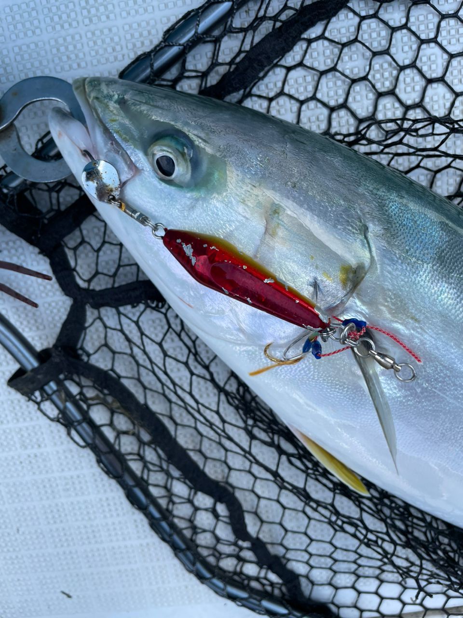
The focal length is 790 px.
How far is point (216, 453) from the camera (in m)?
0.572
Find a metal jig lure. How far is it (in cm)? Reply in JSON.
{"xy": [245, 282], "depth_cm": 41.5}
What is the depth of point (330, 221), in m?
0.431
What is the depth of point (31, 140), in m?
0.544
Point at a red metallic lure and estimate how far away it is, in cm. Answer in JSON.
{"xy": [239, 277], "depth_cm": 41.5}
